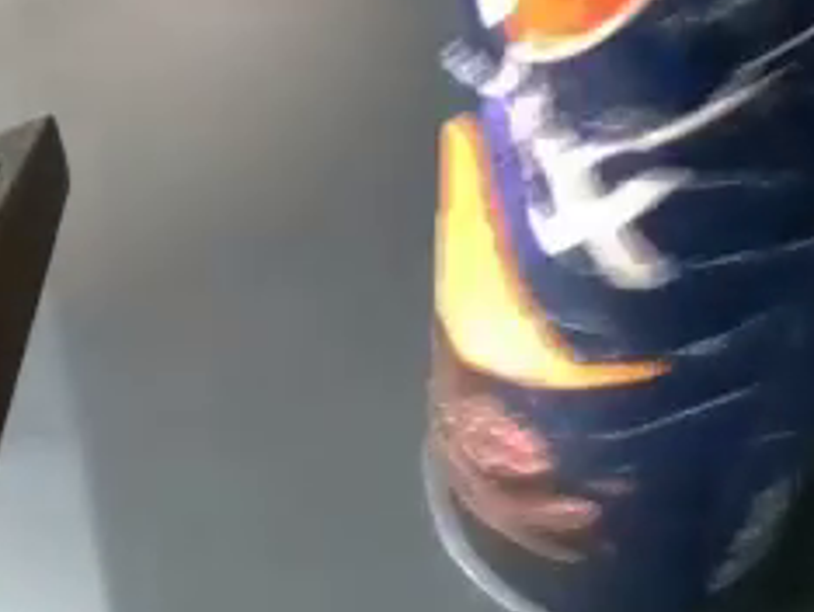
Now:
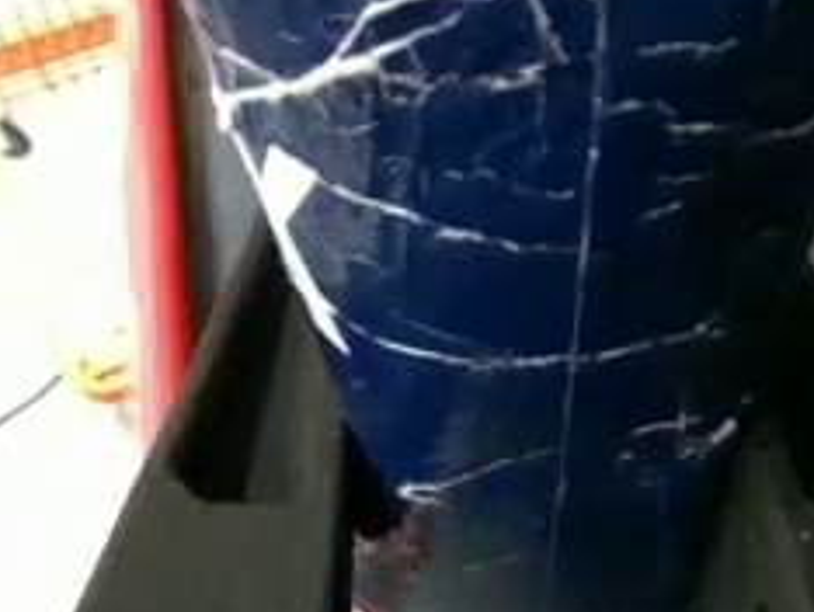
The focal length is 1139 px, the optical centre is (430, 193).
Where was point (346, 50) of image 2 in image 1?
moved
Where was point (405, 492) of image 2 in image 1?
on the gripper
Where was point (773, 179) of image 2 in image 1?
on the gripper
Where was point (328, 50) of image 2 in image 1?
moved
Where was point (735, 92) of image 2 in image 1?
on the gripper
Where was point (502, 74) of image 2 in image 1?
moved
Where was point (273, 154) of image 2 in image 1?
moved
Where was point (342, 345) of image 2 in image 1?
on the gripper
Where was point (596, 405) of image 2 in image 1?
on the gripper
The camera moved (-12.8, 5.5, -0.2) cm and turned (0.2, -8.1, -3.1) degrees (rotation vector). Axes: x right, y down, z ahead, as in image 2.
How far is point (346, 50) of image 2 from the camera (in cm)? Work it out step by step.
Match in image 1: it moved, so can't triangulate
Depth by eye ≈ 6.0 cm
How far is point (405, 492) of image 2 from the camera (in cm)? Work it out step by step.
Match in image 1: it moves with the camera, so can't triangulate
Depth by eye ≈ 9.0 cm
